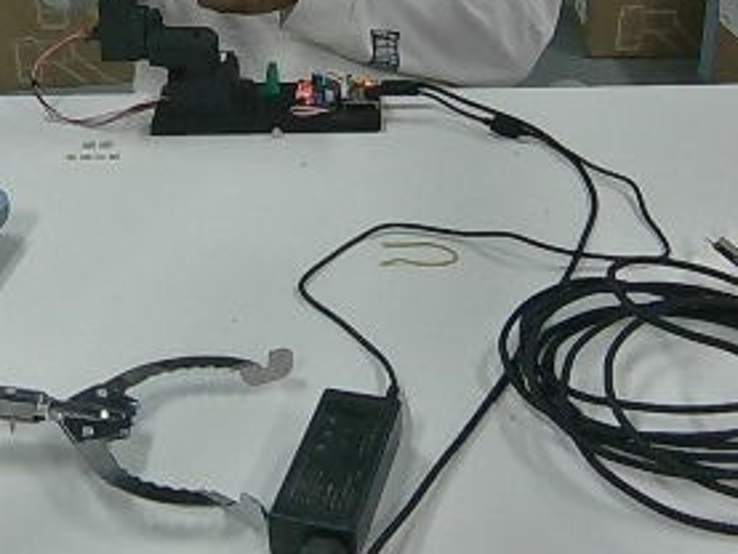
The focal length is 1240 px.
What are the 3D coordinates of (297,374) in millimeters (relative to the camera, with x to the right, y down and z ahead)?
(-44, 59, 761)

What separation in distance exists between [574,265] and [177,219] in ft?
0.96

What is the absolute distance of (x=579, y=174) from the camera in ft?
3.20

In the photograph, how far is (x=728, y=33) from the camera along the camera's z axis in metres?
2.77

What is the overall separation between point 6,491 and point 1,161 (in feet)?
1.34

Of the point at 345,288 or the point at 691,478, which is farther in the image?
the point at 345,288

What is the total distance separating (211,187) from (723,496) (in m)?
0.47

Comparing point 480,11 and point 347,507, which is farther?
point 480,11

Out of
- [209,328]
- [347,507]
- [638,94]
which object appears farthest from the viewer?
[638,94]

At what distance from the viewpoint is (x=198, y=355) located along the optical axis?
2.496ft

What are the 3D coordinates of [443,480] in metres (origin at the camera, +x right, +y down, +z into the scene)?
(0.040, 0.110, 0.682)

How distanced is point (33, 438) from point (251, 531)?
150 millimetres

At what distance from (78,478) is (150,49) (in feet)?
1.55

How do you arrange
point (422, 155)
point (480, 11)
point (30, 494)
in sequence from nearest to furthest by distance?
point (30, 494), point (422, 155), point (480, 11)

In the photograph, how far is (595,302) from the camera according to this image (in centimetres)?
81.0

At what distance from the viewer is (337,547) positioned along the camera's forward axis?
0.61 meters

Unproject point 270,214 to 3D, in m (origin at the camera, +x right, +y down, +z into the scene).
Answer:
(-0.074, -0.047, 0.927)

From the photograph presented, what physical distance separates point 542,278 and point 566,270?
2.1 cm

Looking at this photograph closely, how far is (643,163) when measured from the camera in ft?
3.25

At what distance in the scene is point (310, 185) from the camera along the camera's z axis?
0.97 metres

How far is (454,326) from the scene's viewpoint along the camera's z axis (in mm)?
806

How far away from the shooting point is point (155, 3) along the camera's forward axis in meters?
1.09

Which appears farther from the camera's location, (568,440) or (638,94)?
(638,94)
